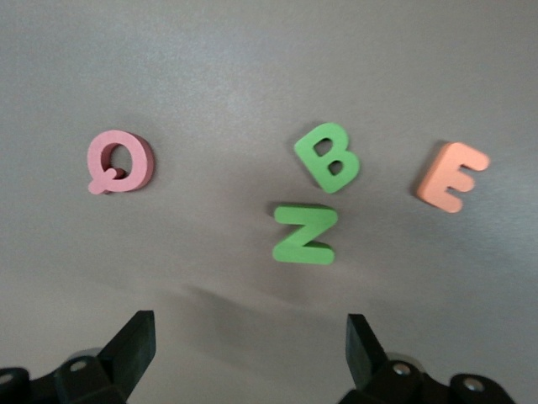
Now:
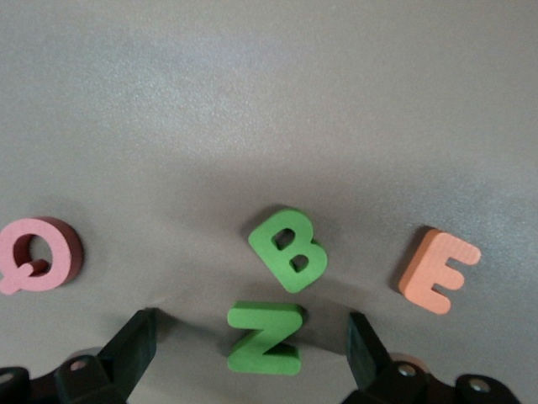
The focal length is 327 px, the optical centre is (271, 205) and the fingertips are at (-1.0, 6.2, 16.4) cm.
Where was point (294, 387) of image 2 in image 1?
[327, 276]
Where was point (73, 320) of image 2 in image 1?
[145, 219]
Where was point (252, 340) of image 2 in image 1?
[294, 233]
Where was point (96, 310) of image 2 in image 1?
[164, 211]
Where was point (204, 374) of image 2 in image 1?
[253, 265]
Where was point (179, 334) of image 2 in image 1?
[233, 230]
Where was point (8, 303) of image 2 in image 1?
[93, 204]
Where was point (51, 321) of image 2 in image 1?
[126, 222]
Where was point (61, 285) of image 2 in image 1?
[138, 188]
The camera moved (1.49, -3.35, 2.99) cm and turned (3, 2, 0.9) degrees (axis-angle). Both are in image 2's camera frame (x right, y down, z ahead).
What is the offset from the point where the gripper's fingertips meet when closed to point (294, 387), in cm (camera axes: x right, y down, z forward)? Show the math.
In image 1: (327, 276)
Lens distortion: small
With the camera's turn undone = (327, 276) rotated by (-3, -2, -0.9) degrees = (317, 293)
Disparity in y = 293 − 387 = -94 px
Pixels from centre = 293 − 205 = 88 px
Depth = (focal length × move down − pixels from centre × move ahead) / disparity = (327 × (-3.35) − 88 × 2.99) / (-94) = (-1095.45 − 263.12) / (-94) = -1358.57 / (-94) = 14.5 cm
Right of the camera = (x − centre x) × depth / focal length = (294 − 271) × 14.5 / 327 = 1.0 cm
Down from the camera = (y − centre y) × depth / focal length = (387 − 205) × 14.5 / 327 = 8.1 cm
From the fingertips = (right, down, depth) − fingertips = (1.0, 8.1, 14.5) − (-1.0, 6.2, 16.4) = (2.0, 1.9, -1.9) cm
Is that point where the fingertips would close? maybe
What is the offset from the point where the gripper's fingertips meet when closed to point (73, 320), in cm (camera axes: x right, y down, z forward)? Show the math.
In image 1: (145, 219)
Lens distortion: small
With the camera's turn undone = (145, 219) rotated by (-3, -2, -0.9) degrees = (132, 239)
Disparity in y = 239 − 320 = -81 px
Pixels from centre = 239 − 205 = 34 px
Depth = (focal length × move down − pixels from centre × move ahead) / disparity = (327 × (-3.35) − 34 × 2.99) / (-81) = (-1095.45 − 101.66) / (-81) = -1197.11 / (-81) = 14.8 cm
Right of the camera = (x − centre x) × depth / focal length = (73 − 271) × 14.8 / 327 = -9.0 cm
Down from the camera = (y − centre y) × depth / focal length = (320 − 205) × 14.8 / 327 = 5.2 cm
From the fingertips = (right, down, depth) − fingertips = (-9.0, 5.2, 14.8) − (-1.0, 6.2, 16.4) = (-8.0, -1.0, -1.6) cm
Is that point where the fingertips would close? no
